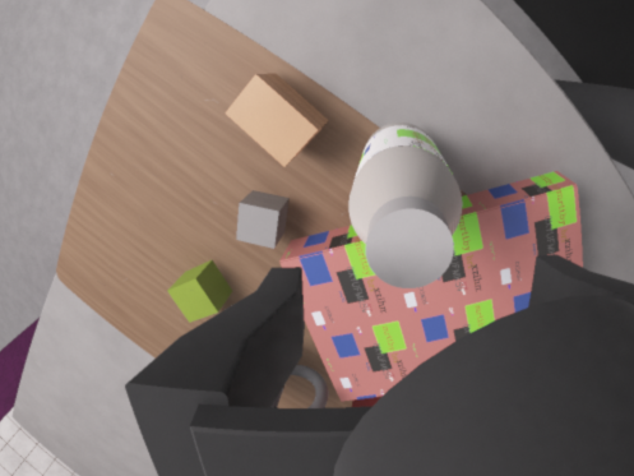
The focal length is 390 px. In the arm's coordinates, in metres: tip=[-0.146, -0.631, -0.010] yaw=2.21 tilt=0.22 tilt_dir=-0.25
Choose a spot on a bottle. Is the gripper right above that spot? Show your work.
Bottle: at (407, 221)
Where the gripper would land: (422, 263)
Offset right in the picture ≈ -0.005 m
Offset up in the picture ≈ 0.015 m
Picture right, in the arm's axes = (cos(yaw), sin(yaw)) = (cos(2.21), sin(2.21)) = (-0.597, 0.803)
Picture up, in the arm's axes = (-sin(yaw), cos(yaw)) = (-0.803, -0.597)
Move = offset right × picture right + offset up × picture up = -0.005 × (-0.597, 0.803) + 0.015 × (-0.803, -0.597) = (-0.009, -0.013) m
New position = tip + move = (-0.146, -0.631) + (-0.009, -0.013) = (-0.155, -0.644) m
Distance to move = √((-0.009)² + (-0.013)²) = 0.016 m
Lined up (within 0.02 m)? 0.016 < 0.02, so yes
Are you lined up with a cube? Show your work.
Cube: at (262, 218)
Where the gripper would land: (422, 263)
Offset right in the picture ≈ -0.093 m
Offset up in the picture ≈ -0.030 m (as if seen from straight overhead; perspective puts the point's pixel above the landing spot)
Picture right, in the arm's axes = (cos(yaw), sin(yaw)) = (cos(2.21), sin(2.21)) = (-0.597, 0.803)
Picture up, in the arm's axes = (-sin(yaw), cos(yaw)) = (-0.803, -0.597)
Move = offset right × picture right + offset up × picture up = -0.093 × (-0.597, 0.803) + (-0.030) × (-0.803, -0.597) = (0.080, -0.057) m
New position = tip + move = (-0.146, -0.631) + (0.080, -0.057) = (-0.066, -0.688) m
Distance to move = √(0.080² + (-0.057)²) = 0.098 m
Lined up (within 0.02 m)? 0.098 ≥ 0.02, so no
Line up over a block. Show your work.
Block: at (276, 116)
Where the gripper would land: (422, 263)
Offset right in the picture ≈ -0.076 m
Offset up in the picture ≈ 0.037 m
Picture right, in the arm's axes = (cos(yaw), sin(yaw)) = (cos(2.21), sin(2.21)) = (-0.597, 0.803)
Picture up, in the arm's axes = (-sin(yaw), cos(yaw)) = (-0.803, -0.597)
Move = offset right × picture right + offset up × picture up = -0.076 × (-0.597, 0.803) + 0.037 × (-0.803, -0.597) = (0.016, -0.083) m
New position = tip + move = (-0.146, -0.631) + (0.016, -0.083) = (-0.130, -0.714) m
Distance to move = √(0.016² + (-0.083)²) = 0.085 m
Lined up already (within 0.02 m)? 0.085 ≥ 0.02, so no
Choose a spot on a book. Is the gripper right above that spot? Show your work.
Book: at (422, 322)
Where the gripper would land: (422, 263)
Offset right in the picture ≈ 0.016 m
Offset up in the picture ≈ -0.101 m
Picture right, in the arm's axes = (cos(yaw), sin(yaw)) = (cos(2.21), sin(2.21)) = (-0.597, 0.803)
Picture up, in the arm's axes = (-sin(yaw), cos(yaw)) = (-0.803, -0.597)
Move = offset right × picture right + offset up × picture up = 0.016 × (-0.597, 0.803) + (-0.101) × (-0.803, -0.597) = (0.072, 0.073) m
New position = tip + move = (-0.146, -0.631) + (0.072, 0.073) = (-0.074, -0.558) m
Distance to move = √(0.072² + 0.073²) = 0.103 m
Lined up (within 0.02 m)? 0.103 ≥ 0.02, so no
